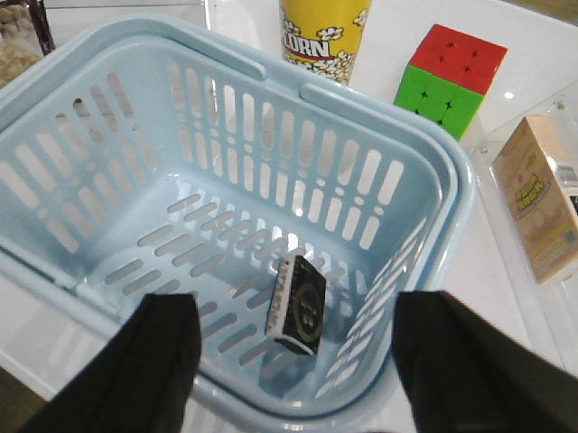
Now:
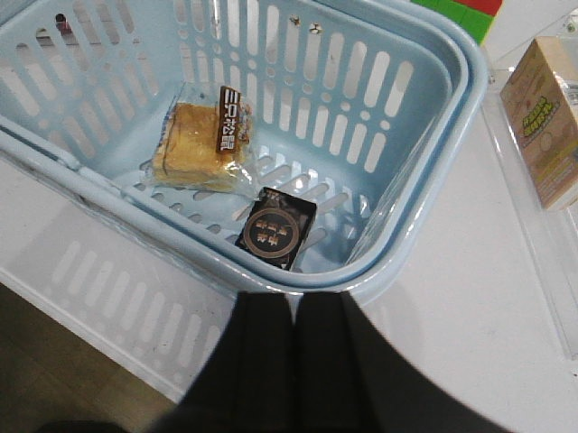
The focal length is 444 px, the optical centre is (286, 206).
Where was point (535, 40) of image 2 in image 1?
[525, 117]
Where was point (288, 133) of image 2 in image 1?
[284, 208]
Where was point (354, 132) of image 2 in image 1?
[348, 213]
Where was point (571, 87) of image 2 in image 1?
[561, 168]
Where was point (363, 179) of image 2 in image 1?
[358, 255]
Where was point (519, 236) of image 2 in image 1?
[515, 313]
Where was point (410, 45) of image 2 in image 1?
[400, 146]
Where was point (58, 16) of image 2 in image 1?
[58, 115]
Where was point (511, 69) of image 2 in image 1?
[503, 141]
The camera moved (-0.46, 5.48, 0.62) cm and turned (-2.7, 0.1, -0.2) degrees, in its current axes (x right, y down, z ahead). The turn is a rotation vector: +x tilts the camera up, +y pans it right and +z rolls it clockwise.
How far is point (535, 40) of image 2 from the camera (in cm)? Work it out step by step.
Same point in image 1: (525, 117)
Lens distortion: small
Corrected for the turn = (525, 117) rotated by (2.7, -0.1, 0.2) degrees = (527, 96)
Parallax in y = 96 - 40 = 56 px
Pixels from centre = 96 - 206 = -110 px
Depth = (focal length * move down - pixels from centre * move ahead) / parallax = (444 * 5.48 - (-110) * 0.62) / 56 = (2433.12 - (-68.2)) / 56 = 2501.32 / 56 = 44.7 cm
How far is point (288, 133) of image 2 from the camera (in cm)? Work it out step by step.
Same point in image 1: (284, 208)
Lens distortion: small
Corrected for the turn = (284, 208) rotated by (2.7, -0.1, 0.2) degrees = (283, 187)
Parallax in y = 187 - 133 = 54 px
Pixels from centre = 187 - 206 = -19 px
Depth = (focal length * move down - pixels from centre * move ahead) / parallax = (444 * 5.48 - (-19) * 0.62) / 54 = (2433.12 - (-11.78)) / 54 = 2444.9 / 54 = 45.3 cm
